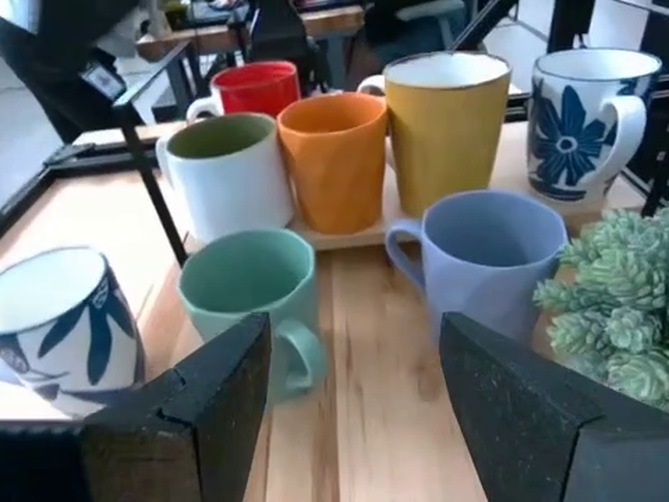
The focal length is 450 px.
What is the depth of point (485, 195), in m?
0.32
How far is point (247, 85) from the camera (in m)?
0.44
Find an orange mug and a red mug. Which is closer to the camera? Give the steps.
Orange mug: at (325, 169), depth ≈ 34.9 cm
Red mug: at (254, 88), depth ≈ 44.3 cm
Compare the depths: 34.9 < 44.3
Closer to the camera: orange mug
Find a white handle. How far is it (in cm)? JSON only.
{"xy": [204, 105], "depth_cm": 44.5}
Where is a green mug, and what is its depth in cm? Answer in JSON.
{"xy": [248, 274], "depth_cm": 33.1}
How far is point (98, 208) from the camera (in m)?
0.59
